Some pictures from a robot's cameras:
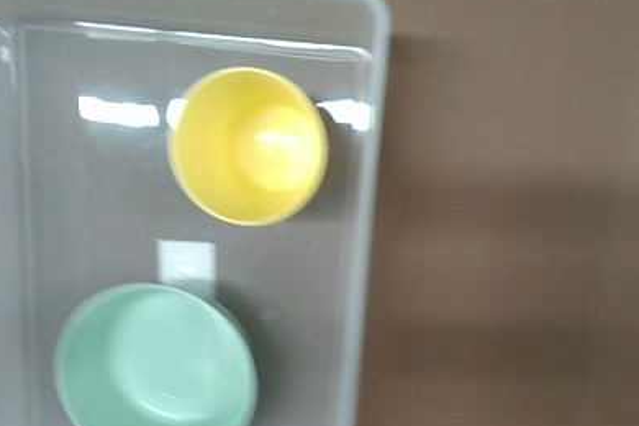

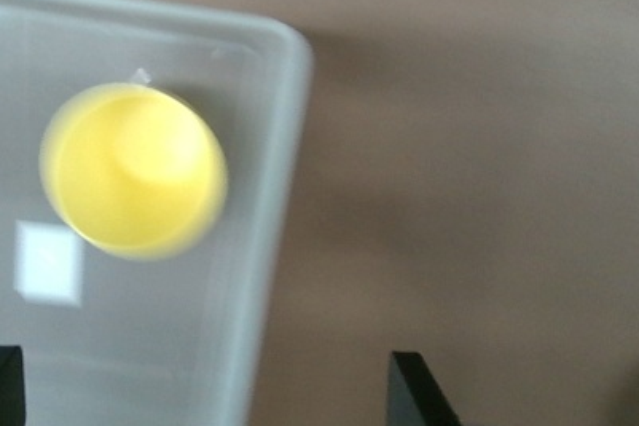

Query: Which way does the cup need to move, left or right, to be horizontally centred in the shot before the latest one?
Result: Right.
